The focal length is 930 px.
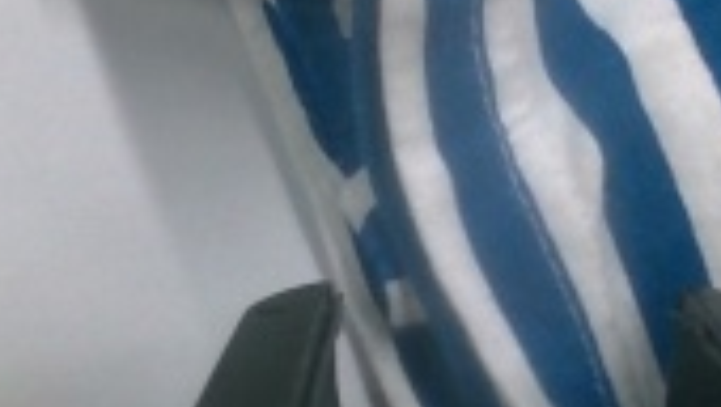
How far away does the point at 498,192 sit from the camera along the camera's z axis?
9.9 centimetres

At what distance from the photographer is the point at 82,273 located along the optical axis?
0.389 feet

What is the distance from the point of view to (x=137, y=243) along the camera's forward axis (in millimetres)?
121

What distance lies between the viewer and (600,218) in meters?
0.109

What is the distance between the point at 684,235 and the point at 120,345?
0.069 metres

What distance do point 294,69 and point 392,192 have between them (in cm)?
3.7

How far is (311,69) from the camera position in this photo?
0.128 m

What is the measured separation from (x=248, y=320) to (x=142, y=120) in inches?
1.88

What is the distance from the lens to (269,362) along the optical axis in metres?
0.083

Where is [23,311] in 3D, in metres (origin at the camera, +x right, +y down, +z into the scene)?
(-0.041, 0.014, 0.116)

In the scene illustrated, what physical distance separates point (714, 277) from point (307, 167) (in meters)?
0.048

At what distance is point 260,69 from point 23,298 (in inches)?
1.76

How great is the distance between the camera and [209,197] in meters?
0.126

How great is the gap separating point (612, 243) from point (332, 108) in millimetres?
39

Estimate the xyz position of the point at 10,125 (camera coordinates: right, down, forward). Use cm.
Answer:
(-4.7, -1.0, 12.9)

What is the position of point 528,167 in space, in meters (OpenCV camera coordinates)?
(0.019, -0.004, 0.102)

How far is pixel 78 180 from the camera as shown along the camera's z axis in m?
0.125

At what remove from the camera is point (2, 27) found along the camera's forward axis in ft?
0.450
